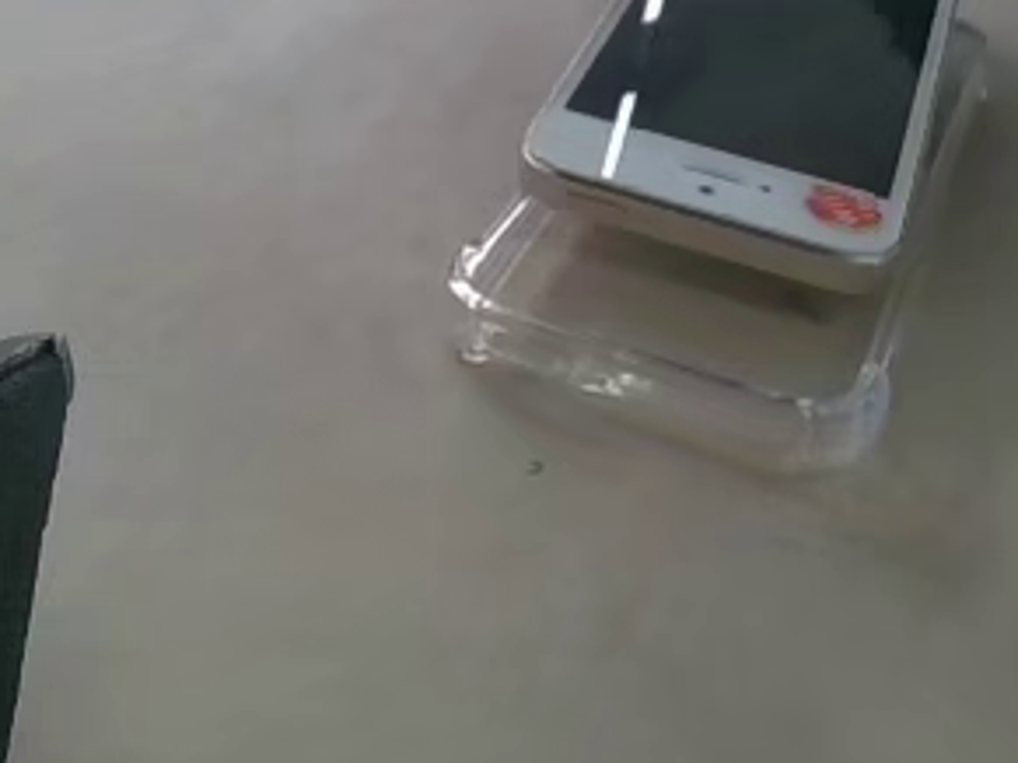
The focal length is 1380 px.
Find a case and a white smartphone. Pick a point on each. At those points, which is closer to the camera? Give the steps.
Case: at (764, 369), depth: about 19.6 cm
White smartphone: at (743, 113), depth: about 21.7 cm
Compare the depths: 19.6 < 21.7
Answer: case
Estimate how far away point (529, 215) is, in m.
0.222
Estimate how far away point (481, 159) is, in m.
0.234
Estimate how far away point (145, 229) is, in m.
0.212
